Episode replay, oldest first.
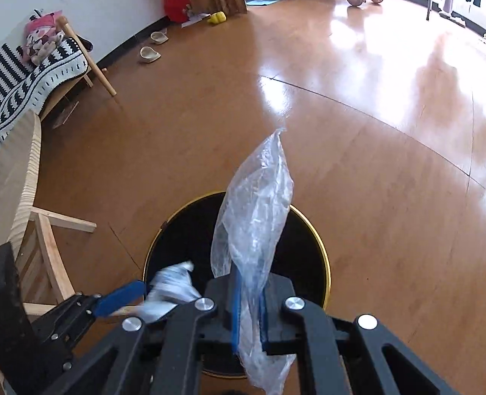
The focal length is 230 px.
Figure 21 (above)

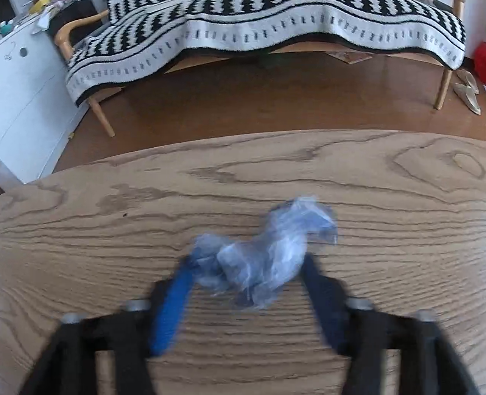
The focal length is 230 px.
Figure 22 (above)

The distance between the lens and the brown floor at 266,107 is 91.4 cm.
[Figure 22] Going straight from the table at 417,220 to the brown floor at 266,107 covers 88.6 cm.
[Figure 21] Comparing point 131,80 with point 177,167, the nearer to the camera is point 177,167.
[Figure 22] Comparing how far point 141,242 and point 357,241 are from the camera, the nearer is point 357,241.
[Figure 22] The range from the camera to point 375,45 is 54.0 cm.
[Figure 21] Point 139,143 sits 82.8 cm from the camera.
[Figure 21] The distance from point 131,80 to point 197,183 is 100.7 cm.
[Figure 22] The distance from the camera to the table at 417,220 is 12.0 cm.
